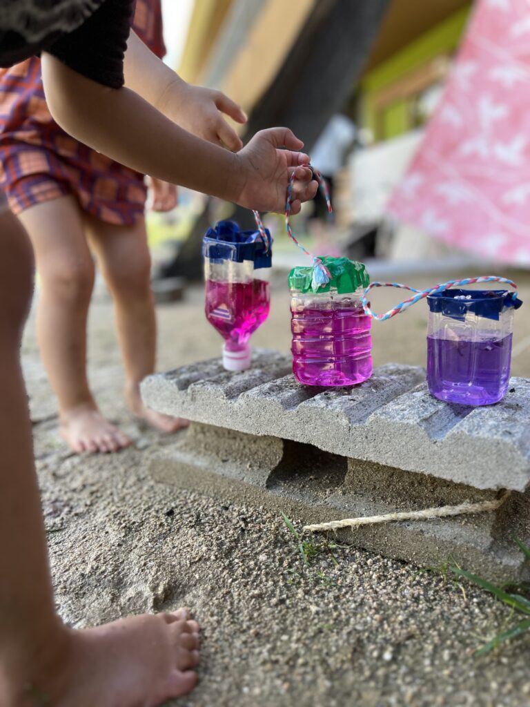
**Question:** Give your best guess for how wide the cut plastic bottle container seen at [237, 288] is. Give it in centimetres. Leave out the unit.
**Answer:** 6.2

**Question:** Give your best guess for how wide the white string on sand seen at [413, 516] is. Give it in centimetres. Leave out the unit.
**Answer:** 0.7

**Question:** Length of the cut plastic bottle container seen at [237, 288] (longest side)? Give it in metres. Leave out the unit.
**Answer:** 0.146

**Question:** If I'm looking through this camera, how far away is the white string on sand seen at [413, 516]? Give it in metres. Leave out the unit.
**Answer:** 0.733

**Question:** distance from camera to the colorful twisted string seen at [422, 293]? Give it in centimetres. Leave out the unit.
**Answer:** 76.2

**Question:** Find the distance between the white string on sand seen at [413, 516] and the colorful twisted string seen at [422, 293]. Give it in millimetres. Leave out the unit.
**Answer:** 188

